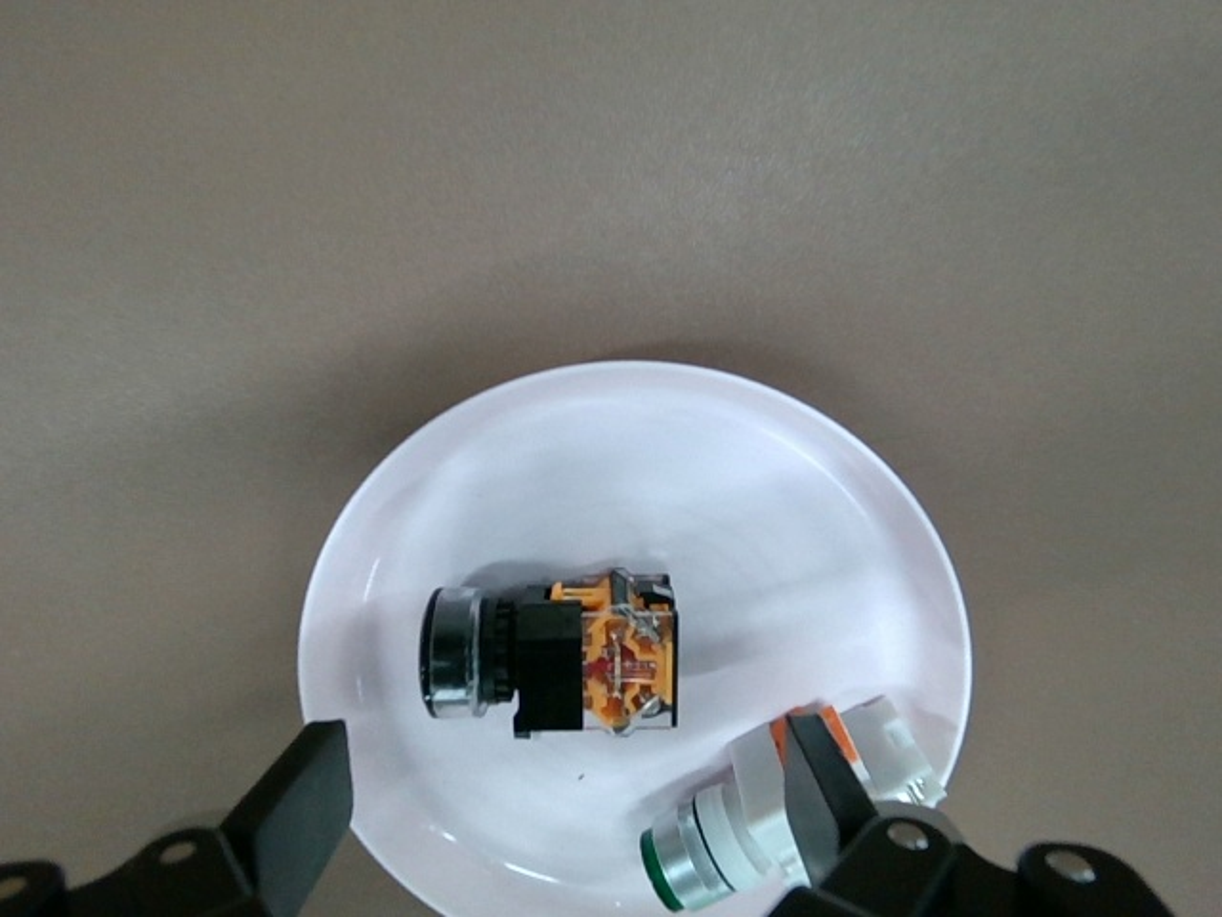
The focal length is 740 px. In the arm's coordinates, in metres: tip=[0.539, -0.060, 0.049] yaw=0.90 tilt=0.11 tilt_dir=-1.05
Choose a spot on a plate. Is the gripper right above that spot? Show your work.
Plate: pixel (690, 472)
Where the gripper would land: (578, 658)
Error right in the picture ≈ 0.031 m
Error up in the picture ≈ 0.045 m
Picture right, in the arm's axes = (cos(yaw), sin(yaw)) = (cos(0.90), sin(0.90)) = (0.622, 0.783)
Picture up, in the arm's axes = (-sin(yaw), cos(yaw)) = (-0.783, 0.622)
Move = error right × picture right + error up × picture up = 0.031 × (0.622, 0.783) + 0.045 × (-0.783, 0.622) = (-0.016, 0.052) m
Target = tip + move = (0.539, -0.060) + (-0.016, 0.052) = (0.523, -0.008) m
Length of the move = √((-0.016)² + 0.052²) = 0.054 m
Lined up (within 0.02 m)? 0.054 ≥ 0.02, so no
